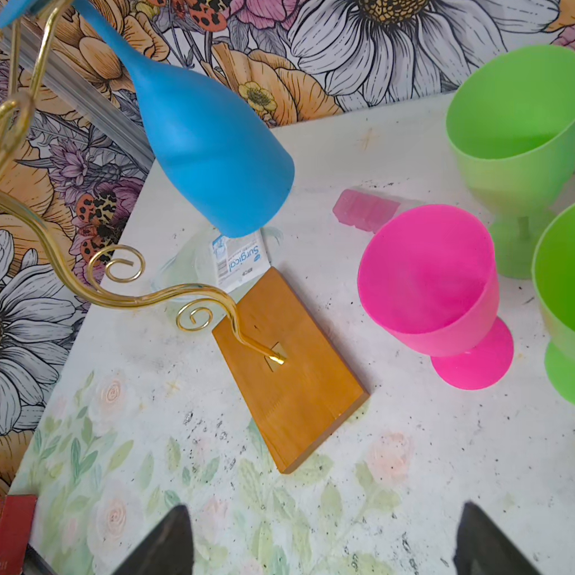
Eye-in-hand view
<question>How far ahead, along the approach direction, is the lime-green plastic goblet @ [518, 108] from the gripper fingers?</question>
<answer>9.7in</answer>
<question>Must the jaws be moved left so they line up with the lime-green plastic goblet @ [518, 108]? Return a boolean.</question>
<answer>false</answer>
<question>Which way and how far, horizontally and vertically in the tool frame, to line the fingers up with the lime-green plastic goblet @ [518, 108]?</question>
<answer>right 5.5in, then up 3.4in</answer>
